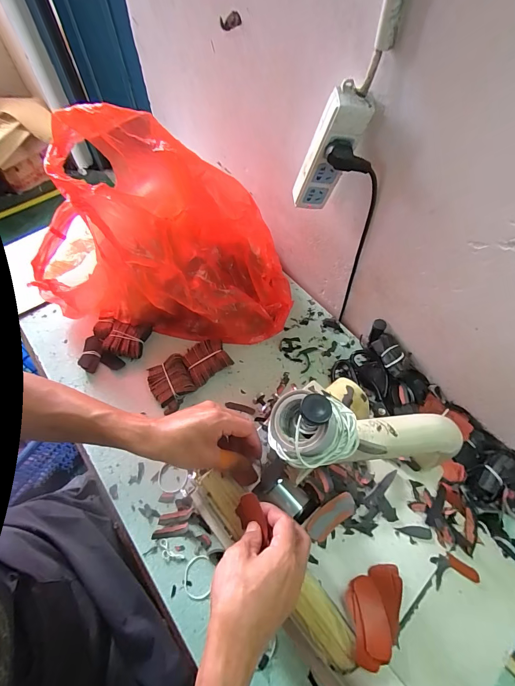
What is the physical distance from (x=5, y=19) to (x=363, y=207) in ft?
6.894

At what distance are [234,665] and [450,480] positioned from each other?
0.399 metres

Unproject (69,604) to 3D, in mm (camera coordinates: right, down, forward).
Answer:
(-227, 316, 412)

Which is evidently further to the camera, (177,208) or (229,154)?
(229,154)

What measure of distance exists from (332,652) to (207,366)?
43.5cm

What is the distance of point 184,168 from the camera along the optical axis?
56.4 centimetres

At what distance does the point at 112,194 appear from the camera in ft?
1.719

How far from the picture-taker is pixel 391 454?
1.149 ft

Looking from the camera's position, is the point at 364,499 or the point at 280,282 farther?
the point at 280,282

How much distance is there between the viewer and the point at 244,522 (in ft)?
1.292

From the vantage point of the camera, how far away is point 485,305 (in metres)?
0.459

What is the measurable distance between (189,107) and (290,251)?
1.312 feet

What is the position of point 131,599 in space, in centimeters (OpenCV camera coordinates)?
(-17.5, 35.6, 47.5)

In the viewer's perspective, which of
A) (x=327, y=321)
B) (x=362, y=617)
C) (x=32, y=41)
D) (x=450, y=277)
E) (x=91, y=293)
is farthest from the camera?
(x=32, y=41)

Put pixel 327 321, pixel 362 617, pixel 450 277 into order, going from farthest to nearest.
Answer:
pixel 327 321 → pixel 450 277 → pixel 362 617

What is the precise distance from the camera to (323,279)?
28.42 inches

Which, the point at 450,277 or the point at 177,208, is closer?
the point at 450,277

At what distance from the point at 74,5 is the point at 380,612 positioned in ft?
7.350

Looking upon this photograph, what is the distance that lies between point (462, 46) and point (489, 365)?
1.285 feet

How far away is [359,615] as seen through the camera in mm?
346

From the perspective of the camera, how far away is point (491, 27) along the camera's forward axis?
0.316 metres

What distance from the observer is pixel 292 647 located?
0.449 m

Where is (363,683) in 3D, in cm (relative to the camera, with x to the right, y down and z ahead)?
(10.4, 33.3, 33.4)
